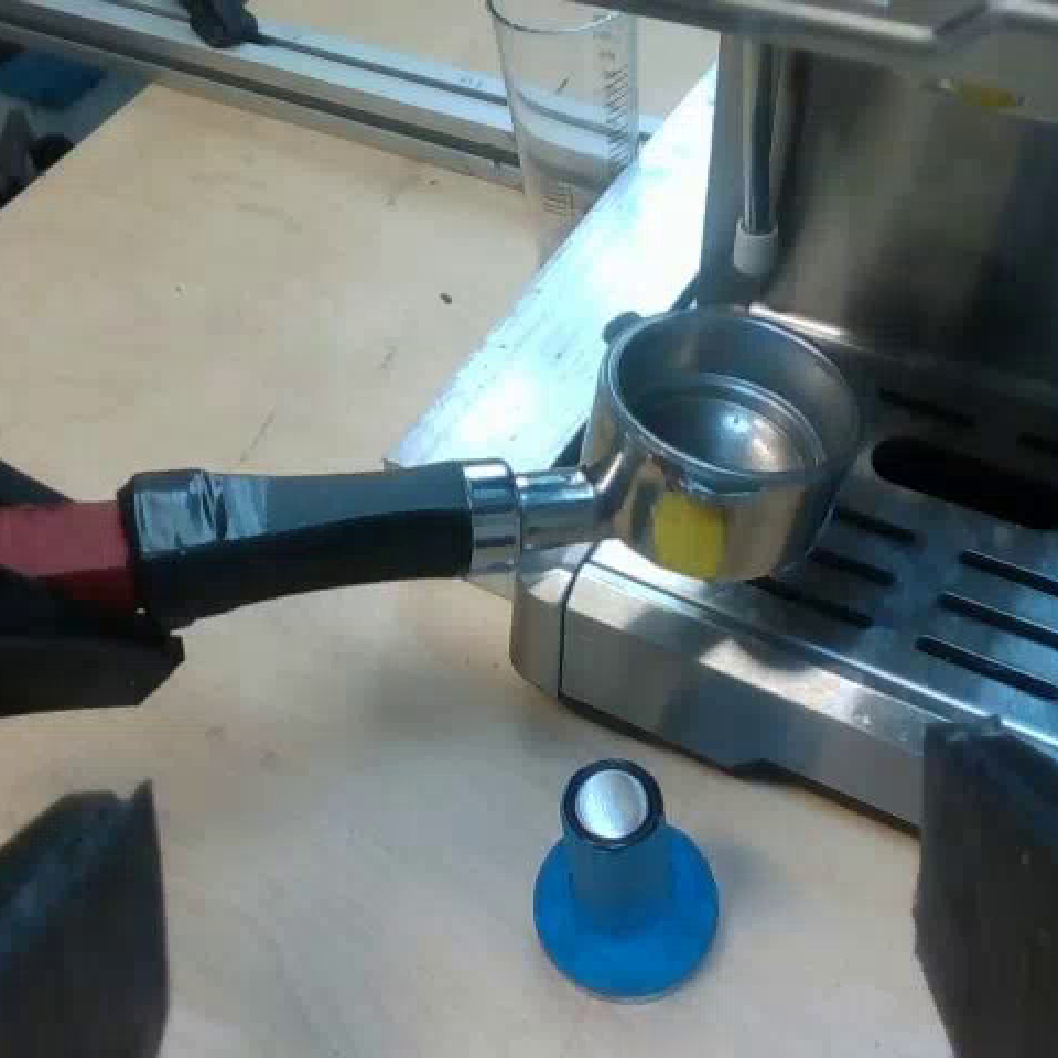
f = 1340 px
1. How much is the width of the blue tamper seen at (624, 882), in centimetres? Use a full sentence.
Edge to edge, the blue tamper seen at (624, 882) spans 4.9 centimetres.
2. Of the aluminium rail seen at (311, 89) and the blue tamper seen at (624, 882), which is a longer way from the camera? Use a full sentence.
Between the aluminium rail seen at (311, 89) and the blue tamper seen at (624, 882), the object deeper in the scene is the aluminium rail.
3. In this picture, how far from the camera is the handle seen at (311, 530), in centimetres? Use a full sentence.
The range from the camera to the handle seen at (311, 530) is 28.1 centimetres.
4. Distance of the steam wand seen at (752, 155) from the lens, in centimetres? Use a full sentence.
From the viewpoint of this photo, the steam wand seen at (752, 155) is 38.2 centimetres away.
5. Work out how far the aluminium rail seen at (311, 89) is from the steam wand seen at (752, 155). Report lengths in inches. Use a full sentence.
The straight-line distance between the aluminium rail seen at (311, 89) and the steam wand seen at (752, 155) is 11.4 inches.
